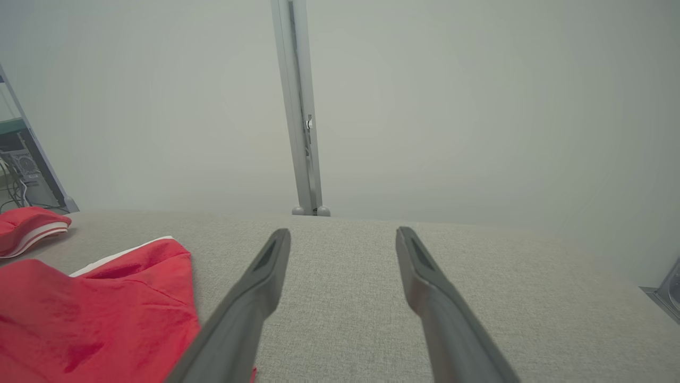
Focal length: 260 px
Distance of the spot at (419, 44) from the lens (mm)?
Answer: approx. 547mm
please estimate depth for the spot at (43, 198)
(Unit: mm)
Answer: approx. 1411mm
Give the depth of the spot at (506, 347) relative to the camera. (Unit: mm)
Answer: approx. 228mm
Can you measure the spot at (419, 44) to the spot at (43, 198) (mm)?
Answer: approx. 2059mm
What's the depth to the spot at (459, 54) (mm)?
Answer: approx. 541mm
